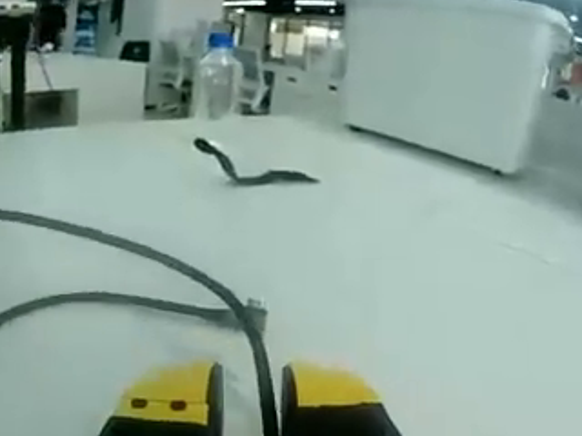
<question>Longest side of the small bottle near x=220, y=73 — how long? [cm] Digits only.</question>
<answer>11.0</answer>
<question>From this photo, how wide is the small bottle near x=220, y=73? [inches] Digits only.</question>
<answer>2.2</answer>
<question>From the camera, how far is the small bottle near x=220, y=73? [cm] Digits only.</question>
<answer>46.0</answer>
